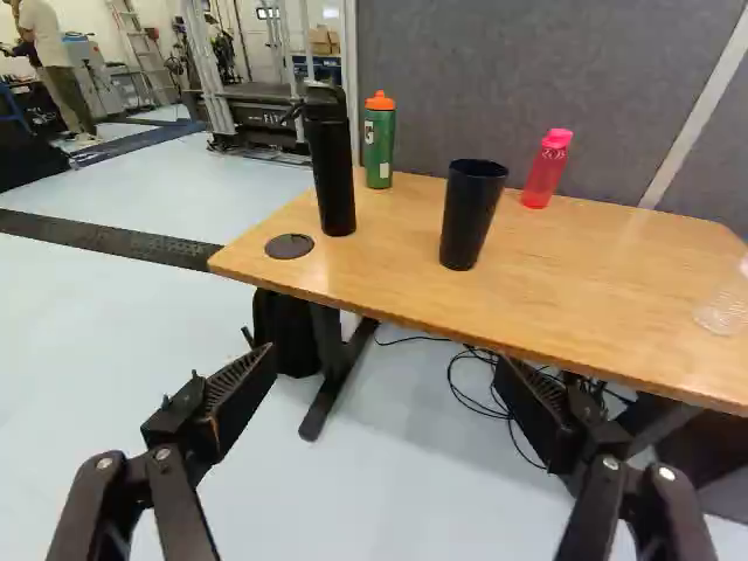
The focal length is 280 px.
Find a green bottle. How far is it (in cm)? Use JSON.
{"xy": [380, 151], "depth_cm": 69.2}
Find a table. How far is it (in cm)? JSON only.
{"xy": [609, 251], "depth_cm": 54.9}
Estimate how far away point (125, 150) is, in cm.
329.9
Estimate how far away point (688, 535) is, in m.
0.076
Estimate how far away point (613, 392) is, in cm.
98.6
